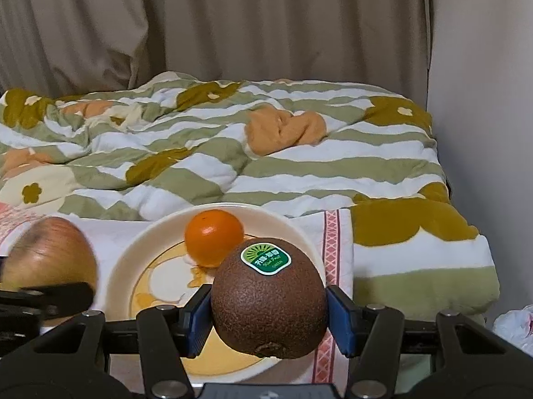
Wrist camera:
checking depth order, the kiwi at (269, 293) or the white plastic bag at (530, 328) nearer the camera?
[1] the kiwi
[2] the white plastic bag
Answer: 1
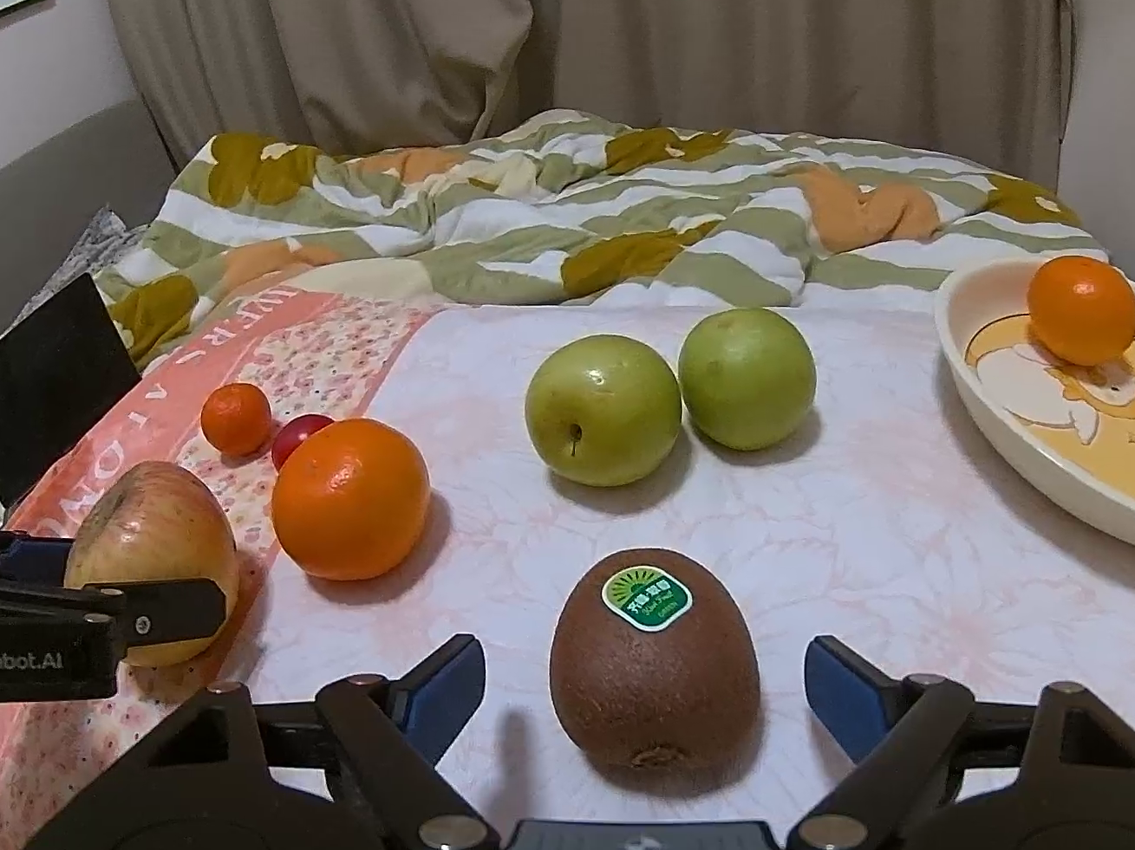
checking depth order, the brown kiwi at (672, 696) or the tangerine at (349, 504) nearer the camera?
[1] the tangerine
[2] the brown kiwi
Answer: 2
